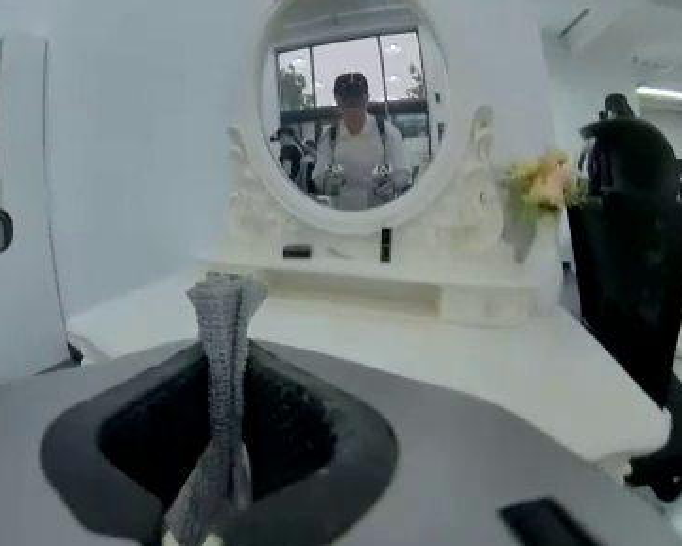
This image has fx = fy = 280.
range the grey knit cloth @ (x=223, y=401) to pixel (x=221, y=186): 0.694 metres
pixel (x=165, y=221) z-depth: 0.748 metres
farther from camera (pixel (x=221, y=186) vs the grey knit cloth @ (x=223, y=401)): pixel (x=221, y=186)
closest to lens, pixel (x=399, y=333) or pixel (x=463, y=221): pixel (x=399, y=333)
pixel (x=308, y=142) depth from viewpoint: 0.641 metres
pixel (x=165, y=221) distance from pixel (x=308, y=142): 0.507 metres
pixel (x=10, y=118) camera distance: 0.538 metres
